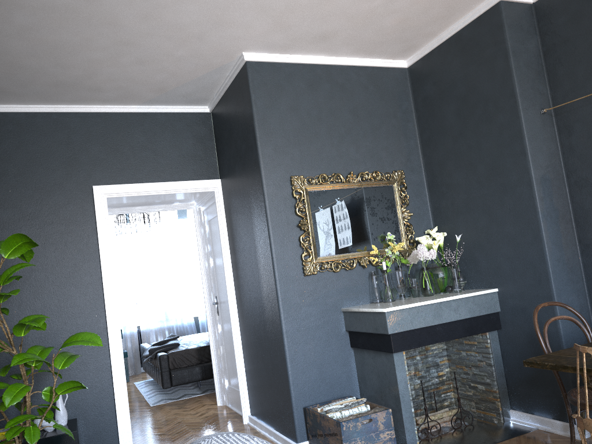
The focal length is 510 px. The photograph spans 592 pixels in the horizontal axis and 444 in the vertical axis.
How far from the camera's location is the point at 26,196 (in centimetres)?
424

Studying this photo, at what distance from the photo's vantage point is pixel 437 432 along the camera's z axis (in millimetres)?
3691

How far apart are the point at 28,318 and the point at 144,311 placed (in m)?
5.69

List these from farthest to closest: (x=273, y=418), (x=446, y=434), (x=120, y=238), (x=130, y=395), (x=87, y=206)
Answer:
(x=120, y=238)
(x=130, y=395)
(x=87, y=206)
(x=273, y=418)
(x=446, y=434)

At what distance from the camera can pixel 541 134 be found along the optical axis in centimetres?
351

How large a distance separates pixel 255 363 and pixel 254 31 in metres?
2.68

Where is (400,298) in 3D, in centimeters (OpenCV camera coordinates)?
(81, 52, 397)

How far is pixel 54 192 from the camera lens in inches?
170

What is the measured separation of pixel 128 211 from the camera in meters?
5.44

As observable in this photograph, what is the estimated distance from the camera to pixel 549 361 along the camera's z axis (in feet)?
7.62

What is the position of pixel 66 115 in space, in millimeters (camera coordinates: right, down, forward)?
(-1991, -993, 4452)

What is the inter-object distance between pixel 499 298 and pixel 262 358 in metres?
1.92

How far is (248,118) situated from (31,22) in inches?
61.9

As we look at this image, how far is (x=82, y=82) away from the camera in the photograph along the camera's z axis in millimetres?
4030

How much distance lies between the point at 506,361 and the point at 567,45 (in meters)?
2.25

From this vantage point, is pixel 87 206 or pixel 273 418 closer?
pixel 273 418

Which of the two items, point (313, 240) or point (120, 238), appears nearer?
point (313, 240)

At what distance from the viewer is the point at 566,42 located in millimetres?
3439

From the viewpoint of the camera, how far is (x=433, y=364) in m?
4.17

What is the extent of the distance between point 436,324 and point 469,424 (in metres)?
0.87

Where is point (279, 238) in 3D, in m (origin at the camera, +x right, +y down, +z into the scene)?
(-0.12, 0.06, 3.84)

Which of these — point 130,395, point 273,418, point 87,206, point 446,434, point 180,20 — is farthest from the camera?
point 130,395

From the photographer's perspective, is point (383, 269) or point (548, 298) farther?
point (383, 269)
